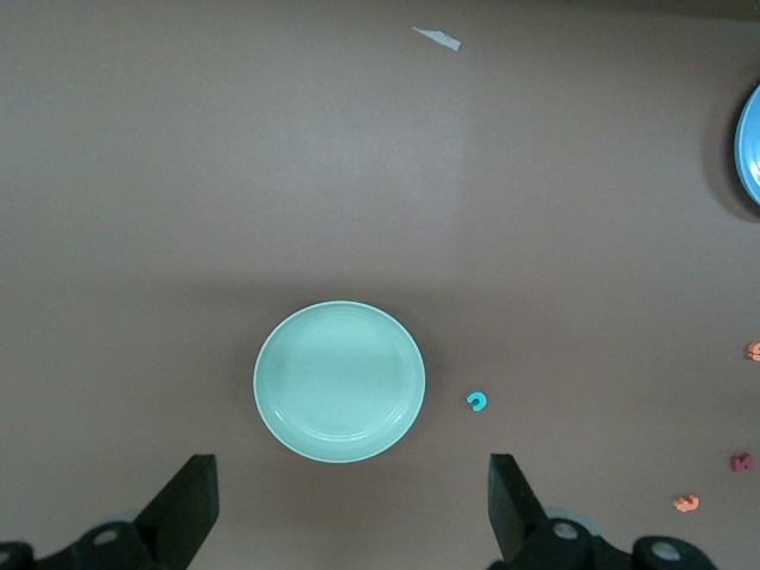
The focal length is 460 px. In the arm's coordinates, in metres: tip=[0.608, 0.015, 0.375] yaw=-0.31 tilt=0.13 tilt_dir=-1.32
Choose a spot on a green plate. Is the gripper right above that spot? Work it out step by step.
Green plate: at (337, 380)
Going straight down, the gripper lands at: (351, 279)
Gap right in the image ≈ -0.021 m
Gap up in the image ≈ -0.120 m
Image right, in the arm's axes = (cos(yaw), sin(yaw)) = (cos(-0.31), sin(-0.31)) = (0.952, -0.305)
Image up, in the arm's axes = (-sin(yaw), cos(yaw)) = (0.305, 0.952)
Move = gap right × image right + gap up × image up = -0.021 × (0.952, -0.305) + (-0.120) × (0.305, 0.952) = (-0.057, -0.108) m
Goal = tip + move = (0.608, 0.015) + (-0.057, -0.108) = (0.551, -0.093) m
Distance to move = √((-0.057)² + (-0.108)²) = 0.122 m
Lined up (within 0.02 m)? 0.122 ≥ 0.02, so no
